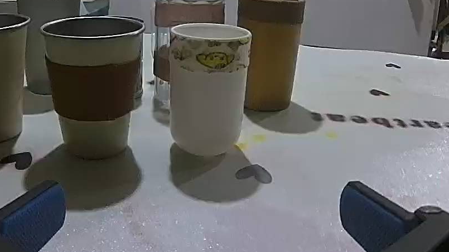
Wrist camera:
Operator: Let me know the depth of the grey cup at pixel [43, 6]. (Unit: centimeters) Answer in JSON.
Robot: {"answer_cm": 43.3}
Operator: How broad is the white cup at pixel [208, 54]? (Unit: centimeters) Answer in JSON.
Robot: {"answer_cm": 5.9}
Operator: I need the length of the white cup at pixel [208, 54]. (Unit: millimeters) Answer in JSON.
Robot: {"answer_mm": 113}
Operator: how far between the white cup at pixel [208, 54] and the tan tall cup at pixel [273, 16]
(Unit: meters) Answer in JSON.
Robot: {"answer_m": 0.136}
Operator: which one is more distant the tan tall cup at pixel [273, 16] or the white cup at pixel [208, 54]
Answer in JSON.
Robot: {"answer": "tan tall cup"}
